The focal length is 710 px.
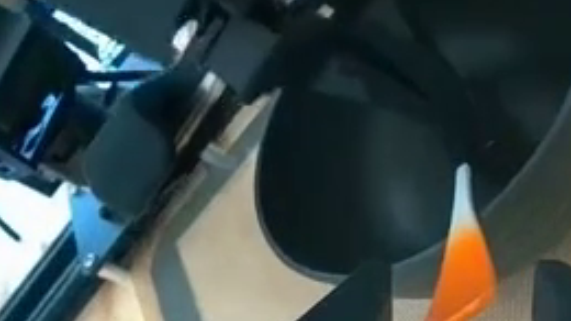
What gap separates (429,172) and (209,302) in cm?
17.1

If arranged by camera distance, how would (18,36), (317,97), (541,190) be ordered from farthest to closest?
1. (18,36)
2. (317,97)
3. (541,190)

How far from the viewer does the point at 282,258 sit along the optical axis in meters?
0.248

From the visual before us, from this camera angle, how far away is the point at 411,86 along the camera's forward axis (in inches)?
9.42

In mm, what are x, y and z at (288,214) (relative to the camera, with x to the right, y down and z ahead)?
(2, 21, 283)

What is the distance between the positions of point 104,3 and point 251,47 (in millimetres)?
55

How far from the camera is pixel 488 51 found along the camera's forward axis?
29.6 centimetres

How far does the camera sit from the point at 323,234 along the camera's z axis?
11.15 inches

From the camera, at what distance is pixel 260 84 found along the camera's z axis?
224 mm

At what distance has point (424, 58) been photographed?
234 millimetres

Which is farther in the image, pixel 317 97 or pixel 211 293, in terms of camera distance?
pixel 211 293

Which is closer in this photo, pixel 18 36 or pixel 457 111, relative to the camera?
pixel 457 111

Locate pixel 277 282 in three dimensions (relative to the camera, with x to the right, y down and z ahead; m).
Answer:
(-0.003, 0.064, 0.379)

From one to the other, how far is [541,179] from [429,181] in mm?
110

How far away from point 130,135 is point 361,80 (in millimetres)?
77

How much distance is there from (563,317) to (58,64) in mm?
438

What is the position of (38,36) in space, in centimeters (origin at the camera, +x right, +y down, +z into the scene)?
(-14.8, -7.6, 46.4)

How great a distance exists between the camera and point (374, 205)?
0.308 meters

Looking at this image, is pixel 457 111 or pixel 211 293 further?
pixel 211 293

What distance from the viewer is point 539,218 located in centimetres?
20.7

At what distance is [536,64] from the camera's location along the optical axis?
276mm

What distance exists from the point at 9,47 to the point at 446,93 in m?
0.304

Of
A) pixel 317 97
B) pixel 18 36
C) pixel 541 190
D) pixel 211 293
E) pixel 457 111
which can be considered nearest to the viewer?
pixel 541 190
